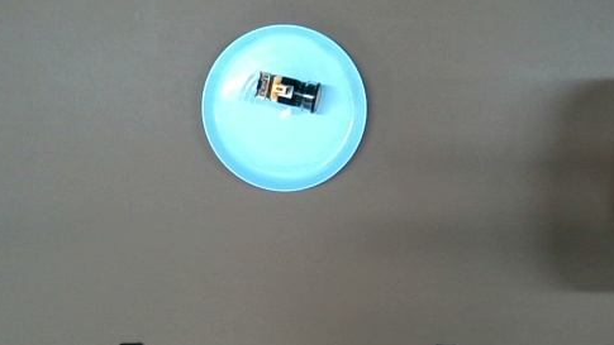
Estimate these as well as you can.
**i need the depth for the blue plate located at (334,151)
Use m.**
Approx. 0.568 m.

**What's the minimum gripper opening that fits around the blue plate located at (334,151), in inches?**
Approx. 7.3 in.

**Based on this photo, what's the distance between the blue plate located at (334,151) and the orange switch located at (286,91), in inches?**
Approx. 3.6 in.

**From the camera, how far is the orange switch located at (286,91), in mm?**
Approx. 528 mm.

